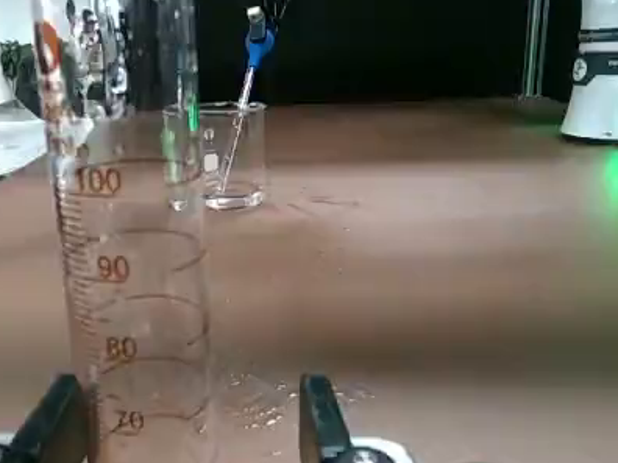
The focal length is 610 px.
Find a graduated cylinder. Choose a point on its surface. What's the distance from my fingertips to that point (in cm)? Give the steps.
Where the fingertips would meet: pixel (195, 398), depth ≈ 15.6 cm
Graduated cylinder: pixel (124, 209), depth ≈ 11.8 cm
Forward = object depth - fingertip depth = 11.8 - 15.6 = -3.8 cm
Right of the fingertips ≈ -1.2 cm
Down from the fingertips ≈ -4.9 cm
Straight-line distance = sqrt(forward^2 + right^2 + down^2) = sqrt((-3.8)^2 + (-1.2)^2 + (-4.9)^2) = 6.3 cm
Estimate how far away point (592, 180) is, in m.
0.785
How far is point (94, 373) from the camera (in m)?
0.129
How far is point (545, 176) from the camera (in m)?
0.804
